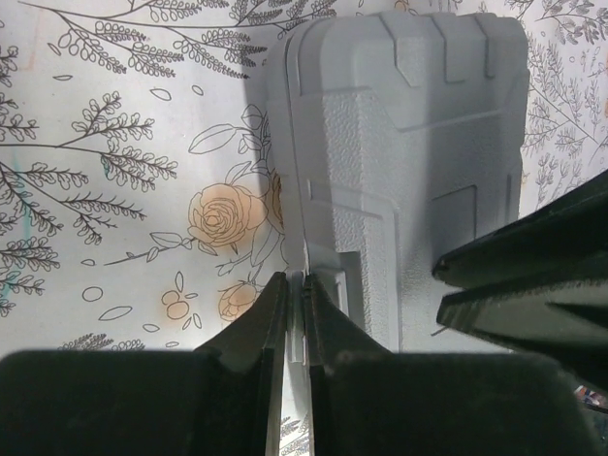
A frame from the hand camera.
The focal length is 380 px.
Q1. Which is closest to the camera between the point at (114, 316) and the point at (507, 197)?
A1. Of the two, the point at (114, 316) and the point at (507, 197), the one nearest the camera is the point at (114, 316).

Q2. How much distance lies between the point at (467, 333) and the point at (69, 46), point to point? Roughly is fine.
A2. The distance of the point at (467, 333) from the point at (69, 46) is about 162 mm.

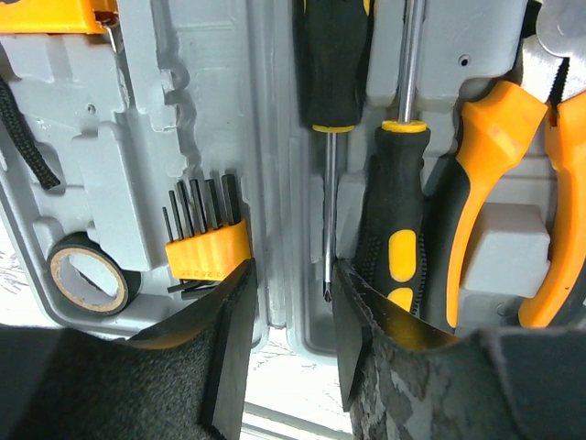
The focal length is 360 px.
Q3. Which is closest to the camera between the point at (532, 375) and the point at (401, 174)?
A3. Of the two, the point at (532, 375) and the point at (401, 174), the one nearest the camera is the point at (532, 375).

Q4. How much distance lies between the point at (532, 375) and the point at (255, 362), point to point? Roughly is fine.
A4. The distance of the point at (532, 375) from the point at (255, 362) is about 188 mm.

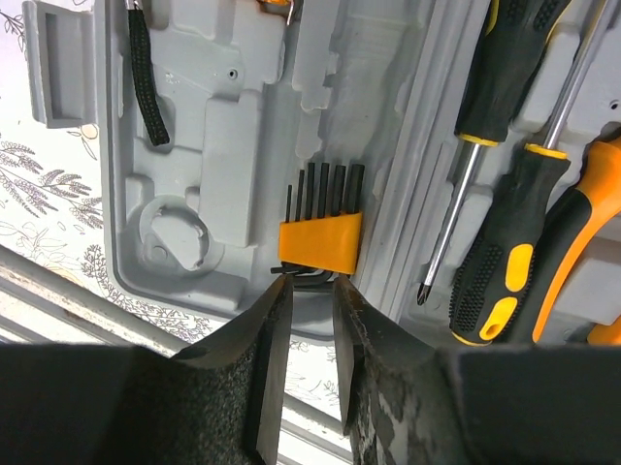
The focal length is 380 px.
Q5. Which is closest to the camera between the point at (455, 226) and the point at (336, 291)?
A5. Of the two, the point at (455, 226) and the point at (336, 291), the one nearest the camera is the point at (336, 291).

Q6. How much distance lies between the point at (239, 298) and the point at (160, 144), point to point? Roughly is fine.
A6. The distance of the point at (239, 298) from the point at (160, 144) is about 79 mm.

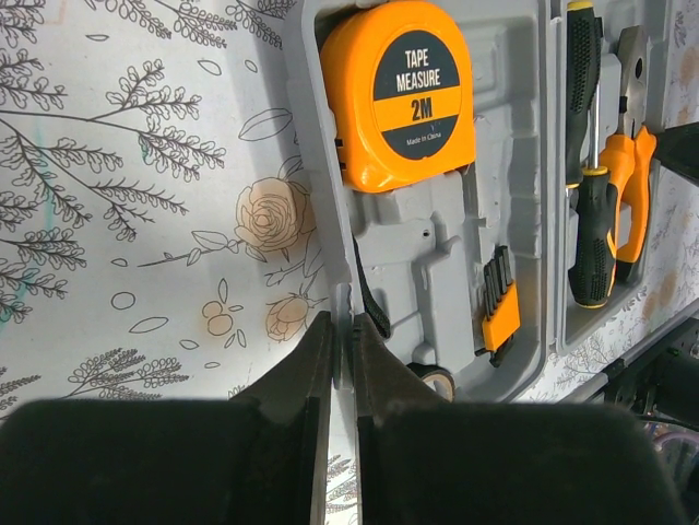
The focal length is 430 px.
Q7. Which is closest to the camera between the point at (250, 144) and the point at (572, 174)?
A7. Of the two, the point at (250, 144) and the point at (572, 174), the one nearest the camera is the point at (250, 144).

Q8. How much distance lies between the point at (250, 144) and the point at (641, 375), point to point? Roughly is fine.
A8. The distance of the point at (250, 144) from the point at (641, 375) is about 421 mm.

